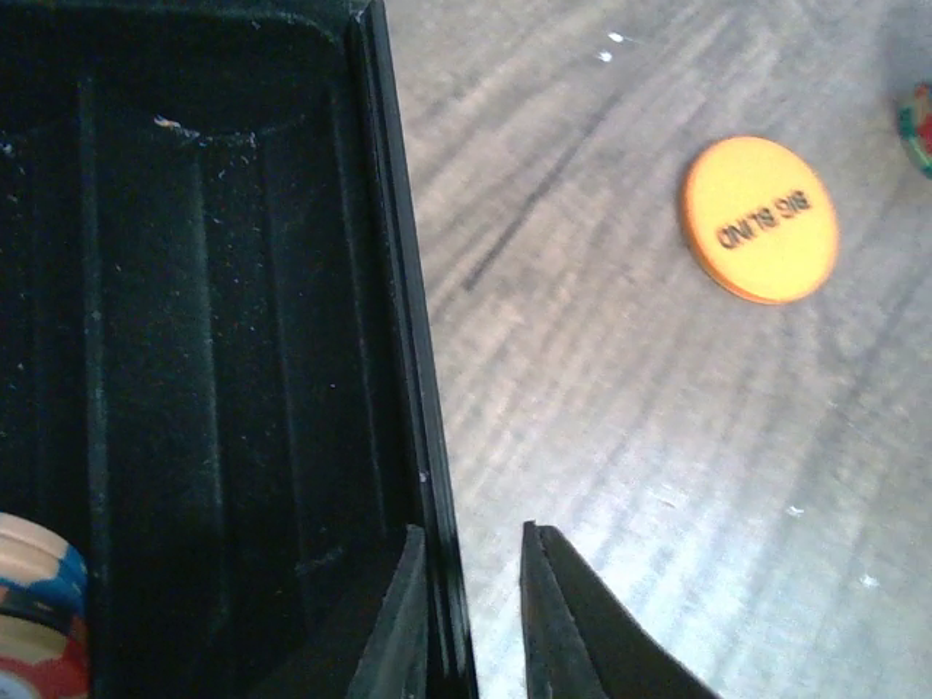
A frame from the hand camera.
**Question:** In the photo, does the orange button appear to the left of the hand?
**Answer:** No.

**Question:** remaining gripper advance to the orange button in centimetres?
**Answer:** 8.8 cm.

